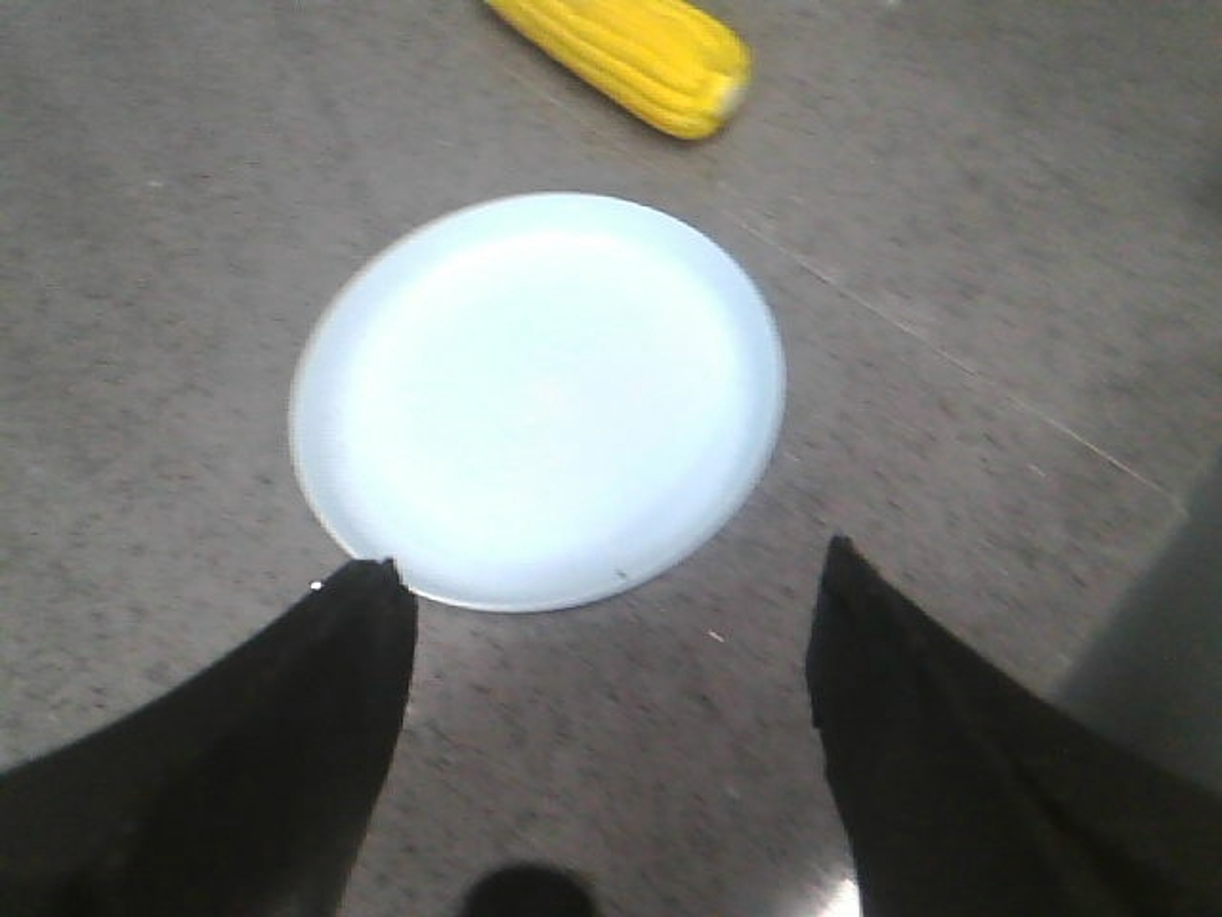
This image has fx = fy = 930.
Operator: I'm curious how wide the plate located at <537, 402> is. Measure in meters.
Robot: Roughly 0.184m.
